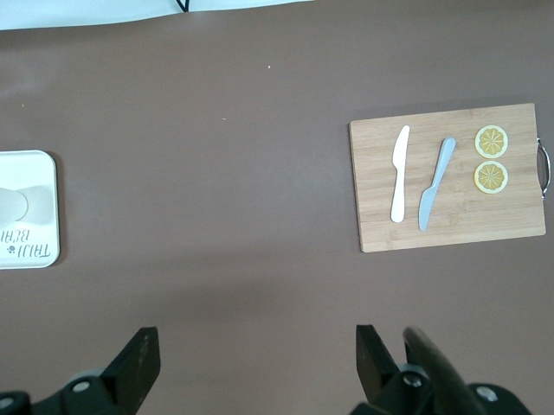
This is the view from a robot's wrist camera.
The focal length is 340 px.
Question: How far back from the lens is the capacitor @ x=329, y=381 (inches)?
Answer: no capacitor in view

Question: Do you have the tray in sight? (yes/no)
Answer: yes

